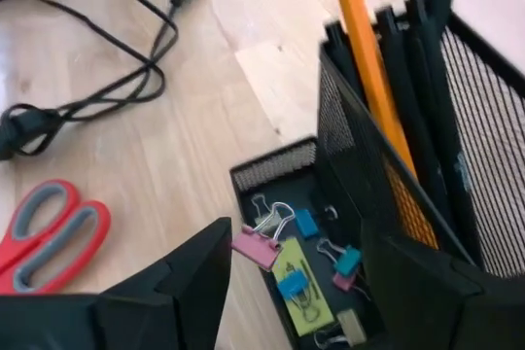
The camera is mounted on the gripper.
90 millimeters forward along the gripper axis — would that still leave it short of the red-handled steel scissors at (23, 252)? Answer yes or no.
No
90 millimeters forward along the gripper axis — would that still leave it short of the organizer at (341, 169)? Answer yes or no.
No
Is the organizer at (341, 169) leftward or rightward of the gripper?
Right
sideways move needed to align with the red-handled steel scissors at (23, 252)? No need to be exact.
0.16 meters to the left
